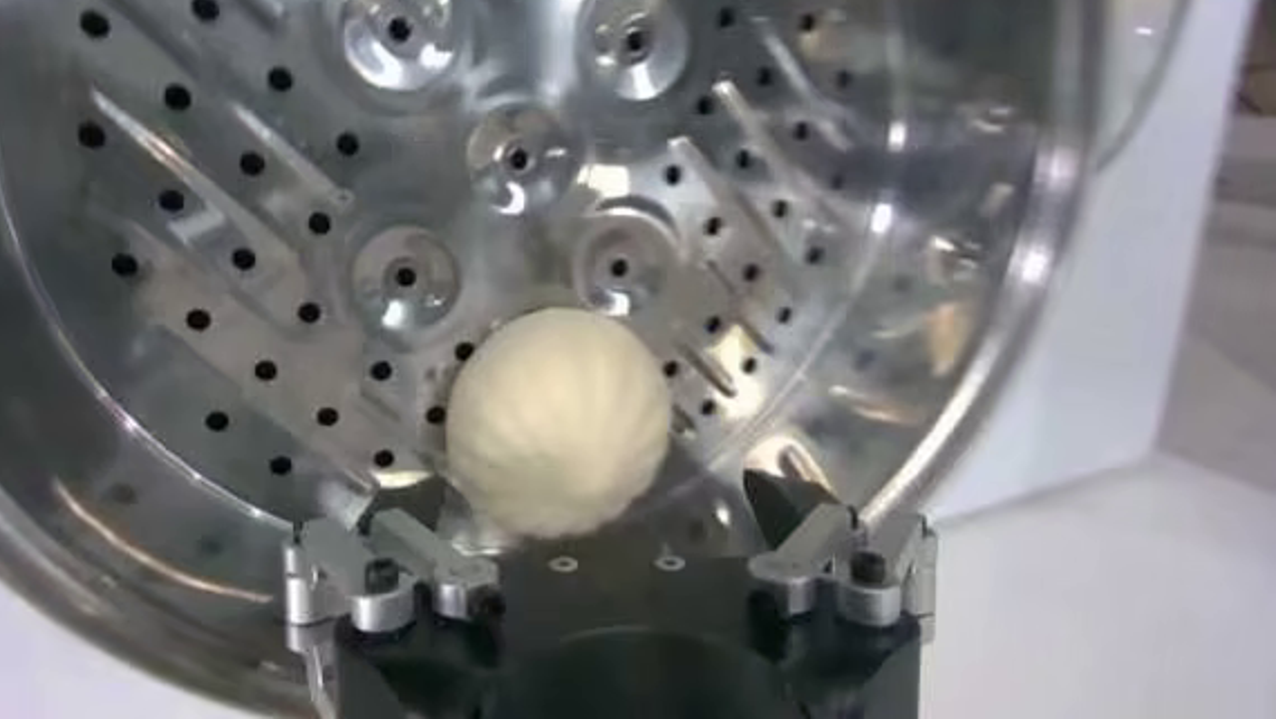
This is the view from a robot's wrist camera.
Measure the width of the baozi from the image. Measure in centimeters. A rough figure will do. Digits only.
8

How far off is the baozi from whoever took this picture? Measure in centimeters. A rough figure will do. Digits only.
22

